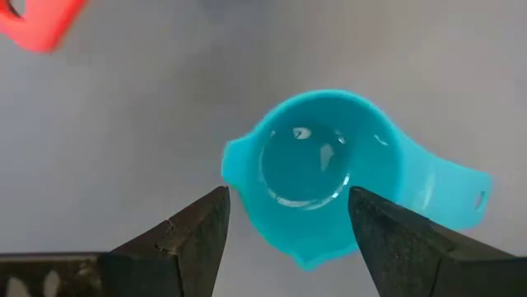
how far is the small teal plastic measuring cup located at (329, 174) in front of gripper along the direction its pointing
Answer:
4.7 centimetres.
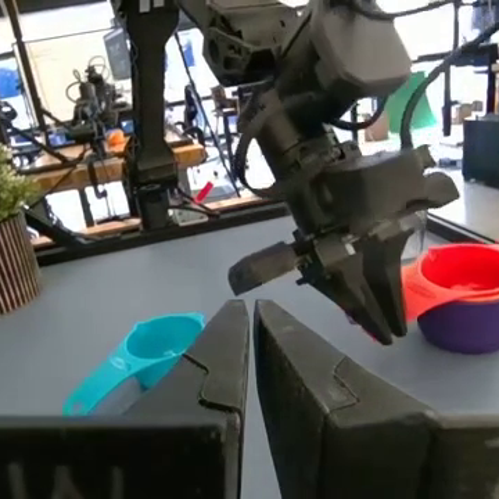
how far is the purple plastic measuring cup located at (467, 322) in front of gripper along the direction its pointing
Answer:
21.9 centimetres.
